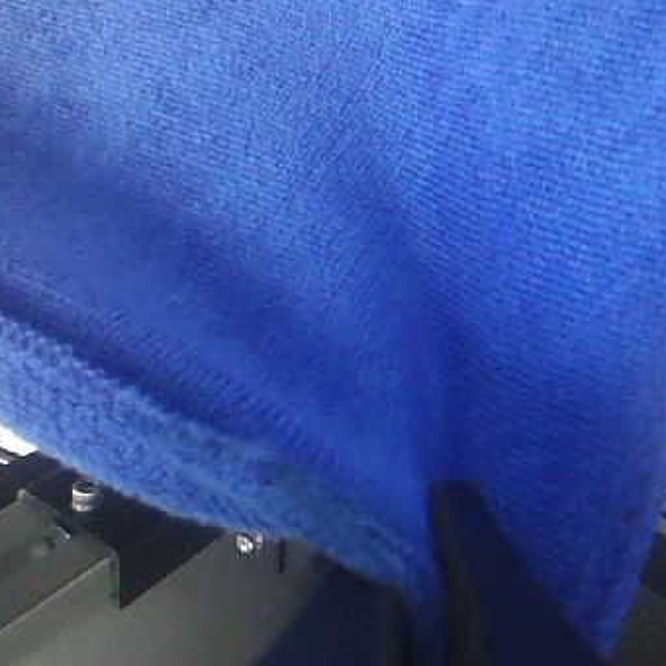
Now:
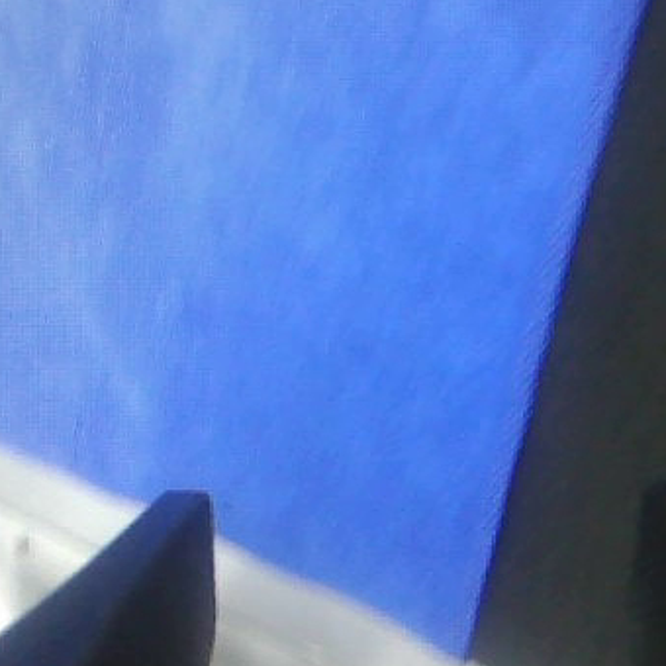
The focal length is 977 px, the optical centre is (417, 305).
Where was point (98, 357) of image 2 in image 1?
out of view
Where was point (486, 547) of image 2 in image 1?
out of view
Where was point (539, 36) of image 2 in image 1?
out of view
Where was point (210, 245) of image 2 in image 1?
out of view
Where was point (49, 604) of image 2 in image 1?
on the gripper
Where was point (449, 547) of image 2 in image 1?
out of view
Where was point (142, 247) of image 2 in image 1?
out of view
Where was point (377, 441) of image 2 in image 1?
out of view
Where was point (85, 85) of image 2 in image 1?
out of view
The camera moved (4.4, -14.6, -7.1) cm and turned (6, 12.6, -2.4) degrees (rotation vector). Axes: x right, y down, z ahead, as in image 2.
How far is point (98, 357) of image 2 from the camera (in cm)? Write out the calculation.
Same point in image 1: out of view, so can't triangulate
Depth ≈ 31.2 cm
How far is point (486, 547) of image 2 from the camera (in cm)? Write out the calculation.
Same point in image 1: out of view, so can't triangulate
Depth ≈ 28.1 cm
